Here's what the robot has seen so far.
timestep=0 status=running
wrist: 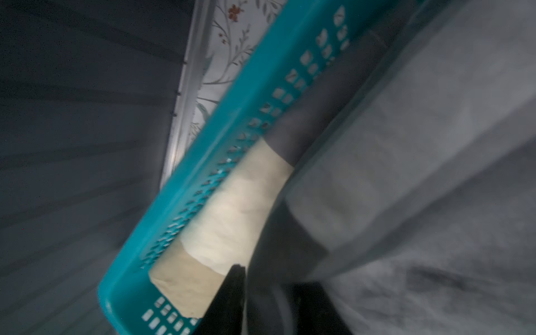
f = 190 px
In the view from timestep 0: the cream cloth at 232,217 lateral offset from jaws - 1.1 inches to the left.
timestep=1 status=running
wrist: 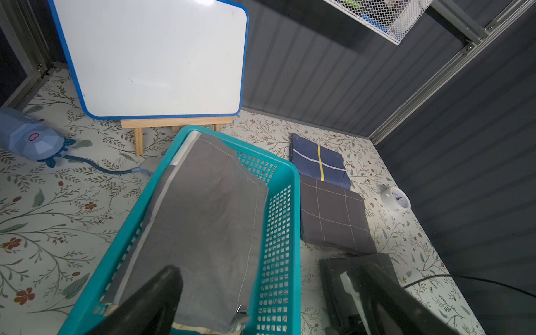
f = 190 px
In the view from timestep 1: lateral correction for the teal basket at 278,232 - Right.
